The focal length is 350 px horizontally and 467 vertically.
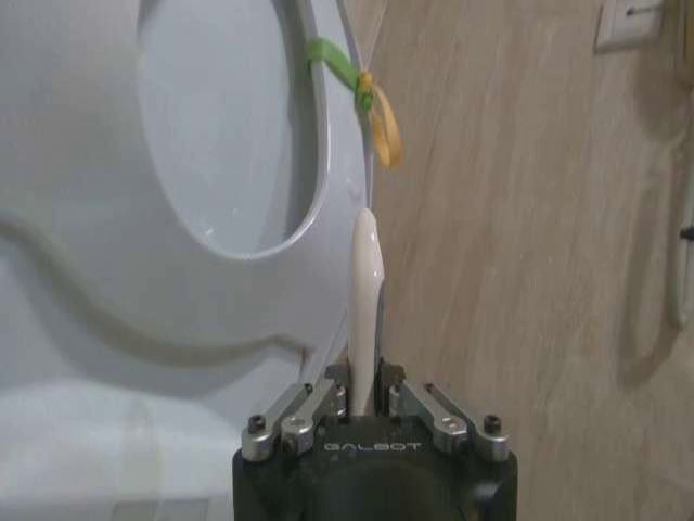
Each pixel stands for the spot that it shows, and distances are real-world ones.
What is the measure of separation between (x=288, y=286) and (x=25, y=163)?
208 mm

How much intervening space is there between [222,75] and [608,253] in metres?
0.593

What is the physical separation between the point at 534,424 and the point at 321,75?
506 mm

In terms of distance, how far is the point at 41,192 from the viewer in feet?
0.676

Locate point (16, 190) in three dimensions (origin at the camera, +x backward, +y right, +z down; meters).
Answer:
(-0.200, -0.192, -0.032)

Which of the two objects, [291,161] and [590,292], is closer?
[291,161]

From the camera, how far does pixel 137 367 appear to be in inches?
11.40

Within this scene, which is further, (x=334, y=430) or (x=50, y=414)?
(x=50, y=414)

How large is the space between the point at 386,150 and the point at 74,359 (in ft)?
1.228

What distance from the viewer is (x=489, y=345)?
62.4 cm

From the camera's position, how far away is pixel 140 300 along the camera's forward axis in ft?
0.853

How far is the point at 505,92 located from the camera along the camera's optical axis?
733 millimetres

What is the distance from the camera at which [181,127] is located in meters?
0.327

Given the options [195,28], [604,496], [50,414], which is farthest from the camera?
[604,496]

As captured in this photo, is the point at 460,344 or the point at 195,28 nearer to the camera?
the point at 195,28

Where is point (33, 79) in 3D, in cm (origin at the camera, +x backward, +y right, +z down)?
(-19.6, -18.0, -7.8)

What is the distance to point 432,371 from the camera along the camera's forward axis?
0.671 metres

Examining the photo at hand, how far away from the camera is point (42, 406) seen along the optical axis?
0.771 feet

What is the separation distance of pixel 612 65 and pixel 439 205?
0.353 meters

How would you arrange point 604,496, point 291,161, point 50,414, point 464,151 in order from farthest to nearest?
point 464,151 > point 604,496 > point 291,161 > point 50,414

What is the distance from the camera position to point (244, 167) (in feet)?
1.269

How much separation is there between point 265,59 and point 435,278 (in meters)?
0.457

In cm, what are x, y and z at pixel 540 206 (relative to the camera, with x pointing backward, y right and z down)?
(-63.5, 34.3, -8.0)
